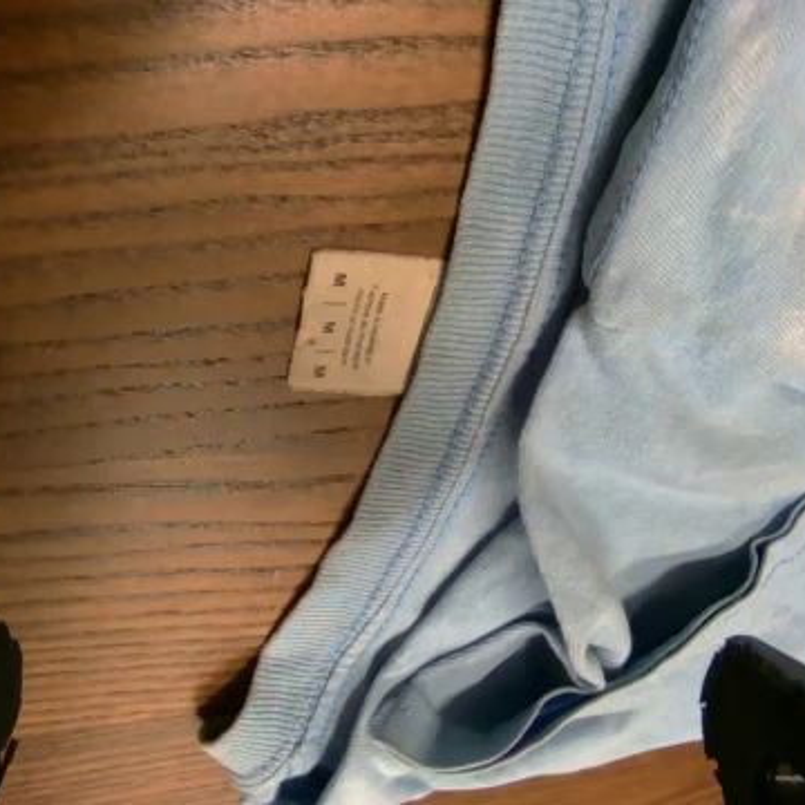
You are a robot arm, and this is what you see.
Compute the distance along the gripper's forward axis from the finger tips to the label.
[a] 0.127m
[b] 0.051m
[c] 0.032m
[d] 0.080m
[b] 0.051m

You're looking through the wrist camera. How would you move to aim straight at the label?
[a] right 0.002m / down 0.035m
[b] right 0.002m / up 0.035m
[b] right 0.002m / up 0.035m

